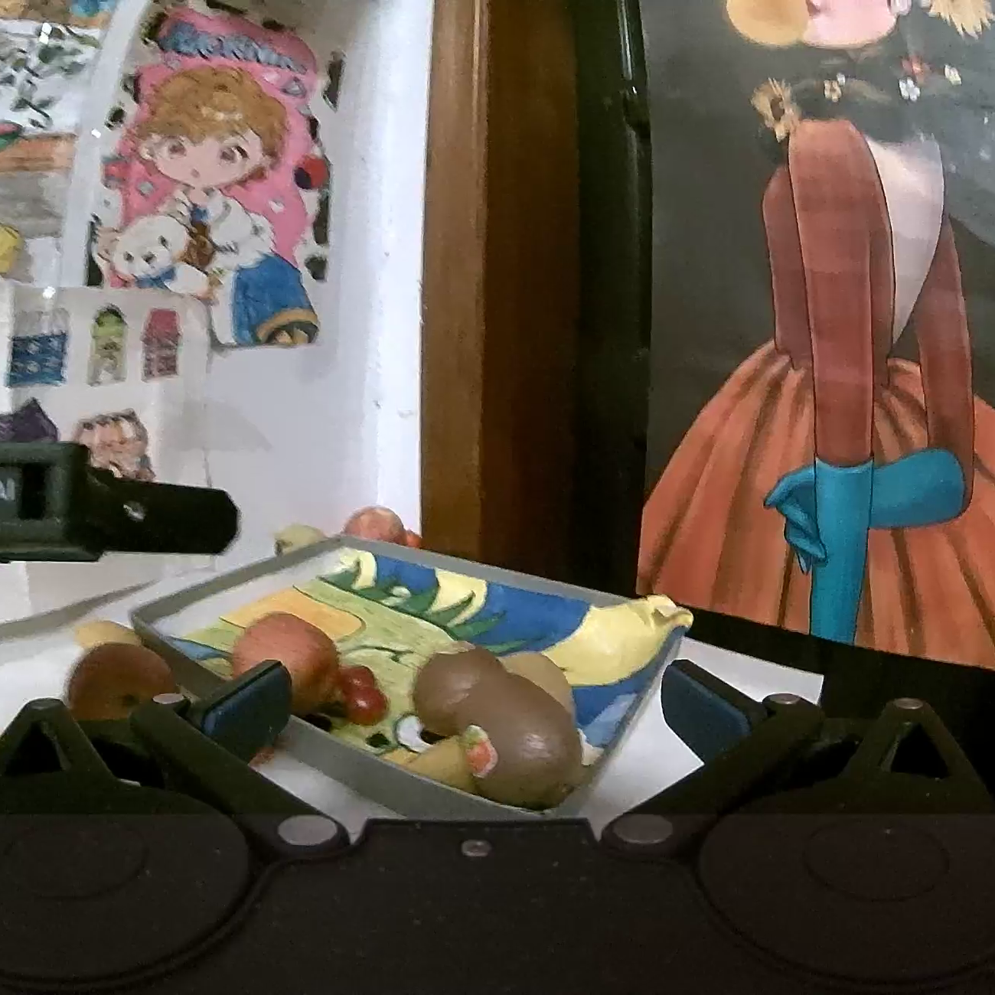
Is the 29 millimeters opening of the gripper too small for the kiwi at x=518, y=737? True or false?
Answer:
true
In camera-relative terms, what left/right, up/down and forward/back movement carries the kiwi at x=518, y=737 to the position of the grey tray at x=383, y=782? Use millimeters. Positive means right and down and forward.
Answer:
-61, 36, 30
